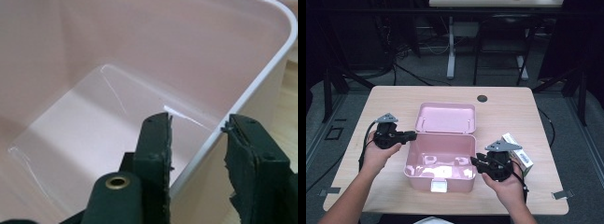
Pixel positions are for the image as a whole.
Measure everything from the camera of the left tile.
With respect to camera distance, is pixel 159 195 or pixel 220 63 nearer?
pixel 159 195

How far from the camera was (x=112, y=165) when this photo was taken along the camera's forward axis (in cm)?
25.2

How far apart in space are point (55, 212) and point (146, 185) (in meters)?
0.187

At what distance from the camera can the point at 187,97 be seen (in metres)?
0.261

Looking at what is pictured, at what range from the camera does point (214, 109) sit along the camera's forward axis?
0.803ft

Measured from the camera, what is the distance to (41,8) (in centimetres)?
25.5

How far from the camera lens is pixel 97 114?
0.291 meters

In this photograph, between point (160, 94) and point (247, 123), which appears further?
point (160, 94)

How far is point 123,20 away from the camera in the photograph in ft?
0.808

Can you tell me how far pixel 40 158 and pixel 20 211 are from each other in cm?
5.0

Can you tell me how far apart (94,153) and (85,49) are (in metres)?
0.109

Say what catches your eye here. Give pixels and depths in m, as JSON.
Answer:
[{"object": "box", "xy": [93, 60], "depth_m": 0.315}]

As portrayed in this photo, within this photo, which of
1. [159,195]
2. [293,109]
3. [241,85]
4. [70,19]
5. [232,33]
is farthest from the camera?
[70,19]

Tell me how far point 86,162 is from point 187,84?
0.367 ft

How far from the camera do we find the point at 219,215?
180 mm

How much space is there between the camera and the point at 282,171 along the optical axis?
6.9 cm

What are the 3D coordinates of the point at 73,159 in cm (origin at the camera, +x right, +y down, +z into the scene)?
(-6.7, 4.3, 26.4)

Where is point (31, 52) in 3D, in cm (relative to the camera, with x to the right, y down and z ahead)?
(-10.4, -5.3, 26.6)
